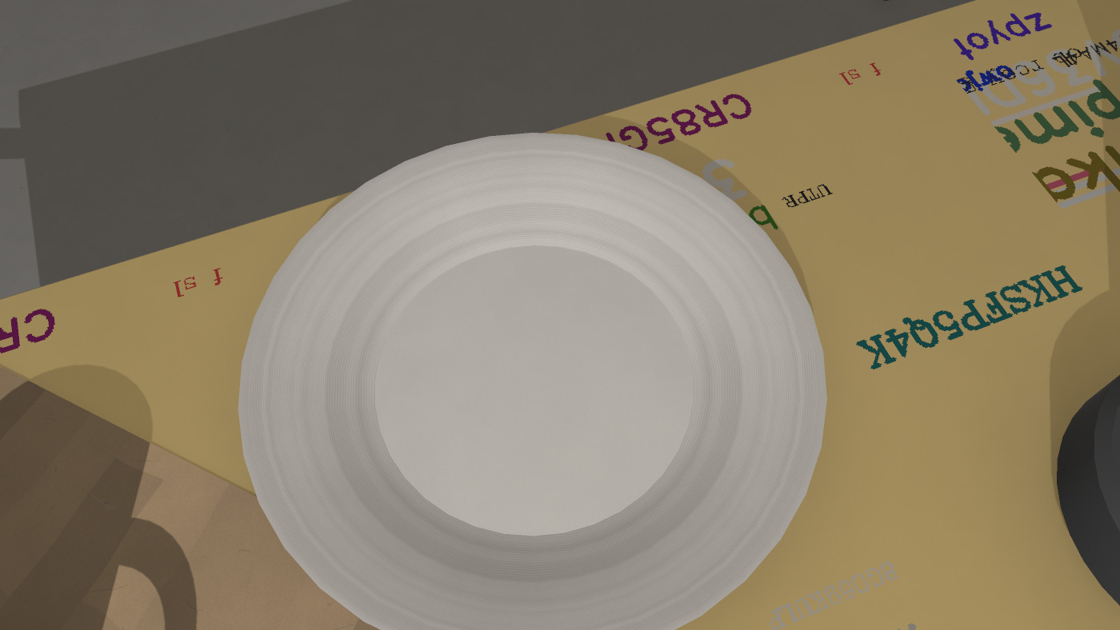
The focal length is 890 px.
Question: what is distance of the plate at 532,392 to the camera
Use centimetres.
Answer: 35.0

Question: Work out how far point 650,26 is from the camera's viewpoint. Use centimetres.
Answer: 163.8

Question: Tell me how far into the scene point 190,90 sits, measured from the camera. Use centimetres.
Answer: 157.0

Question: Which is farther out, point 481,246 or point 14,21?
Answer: point 14,21

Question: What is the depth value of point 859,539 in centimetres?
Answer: 32.5

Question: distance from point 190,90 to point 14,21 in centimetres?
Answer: 40.4

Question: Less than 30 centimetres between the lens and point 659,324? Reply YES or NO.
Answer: NO

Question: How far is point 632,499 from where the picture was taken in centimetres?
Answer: 32.8

